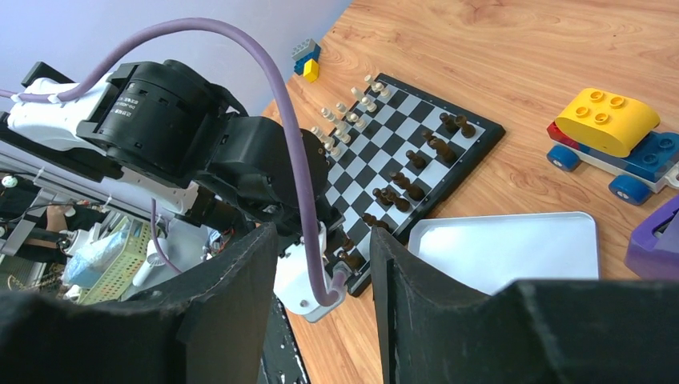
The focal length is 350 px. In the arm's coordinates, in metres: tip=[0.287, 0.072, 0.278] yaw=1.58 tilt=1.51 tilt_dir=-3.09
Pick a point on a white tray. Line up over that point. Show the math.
White tray: pixel (488, 250)
Where the gripper would land: (505, 339)
Error right in the image ≈ 0.008 m (measured parallel to the ground, though from here the point appears left of the landing spot)
Error up in the image ≈ 0.089 m
Image right, in the arm's axes = (cos(yaw), sin(yaw)) = (cos(1.58), sin(1.58)) = (-0.009, 1.000)
Image up, in the arm's axes = (-sin(yaw), cos(yaw)) = (-1.000, -0.009)
Move = error right × image right + error up × image up = 0.008 × (-0.009, 1.000) + 0.089 × (-1.000, -0.009) = (-0.089, 0.007) m
New position = tip + move = (0.287, 0.072) + (-0.089, 0.007) = (0.198, 0.079) m
Distance to move = √((-0.089)² + 0.007²) = 0.089 m
Lined up before the move (within 0.02 m)? 0.089 ≥ 0.02, so no
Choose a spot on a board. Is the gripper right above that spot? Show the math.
Board: pixel (408, 111)
Where the gripper would land: (505, 339)
Error right in the image ≈ -0.049 m
Error up in the image ≈ 0.331 m
Image right, in the arm's axes = (cos(yaw), sin(yaw)) = (cos(1.58), sin(1.58)) = (-0.009, 1.000)
Image up, in the arm's axes = (-sin(yaw), cos(yaw)) = (-1.000, -0.009)
Move = error right × image right + error up × image up = -0.049 × (-0.009, 1.000) + 0.331 × (-1.000, -0.009) = (-0.331, -0.052) m
New position = tip + move = (0.287, 0.072) + (-0.331, -0.052) = (-0.044, 0.020) m
Distance to move = √((-0.331)² + (-0.052)²) = 0.335 m
Lined up (within 0.02 m)? 0.335 ≥ 0.02, so no
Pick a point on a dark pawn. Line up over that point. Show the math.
Dark pawn: pixel (415, 159)
Where the gripper would land: (505, 339)
Error right in the image ≈ -0.047 m
Error up in the image ≈ 0.226 m
Image right, in the arm's axes = (cos(yaw), sin(yaw)) = (cos(1.58), sin(1.58)) = (-0.009, 1.000)
Image up, in the arm's axes = (-sin(yaw), cos(yaw)) = (-1.000, -0.009)
Move = error right × image right + error up × image up = -0.047 × (-0.009, 1.000) + 0.226 × (-1.000, -0.009) = (-0.226, -0.049) m
New position = tip + move = (0.287, 0.072) + (-0.226, -0.049) = (0.061, 0.023) m
Distance to move = √((-0.226)² + (-0.049)²) = 0.231 m
Lined up before the move (within 0.02 m)? 0.231 ≥ 0.02, so no
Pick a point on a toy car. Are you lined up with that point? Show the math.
Toy car: pixel (602, 134)
Where the gripper would land: (505, 339)
Error right in the image ≈ 0.132 m
Error up in the image ≈ 0.122 m
Image right, in the arm's axes = (cos(yaw), sin(yaw)) = (cos(1.58), sin(1.58)) = (-0.009, 1.000)
Image up, in the arm's axes = (-sin(yaw), cos(yaw)) = (-1.000, -0.009)
Move = error right × image right + error up × image up = 0.132 × (-0.009, 1.000) + 0.122 × (-1.000, -0.009) = (-0.123, 0.131) m
New position = tip + move = (0.287, 0.072) + (-0.123, 0.131) = (0.164, 0.203) m
Distance to move = √((-0.123)² + 0.131²) = 0.180 m
Lined up (within 0.02 m)? 0.180 ≥ 0.02, so no
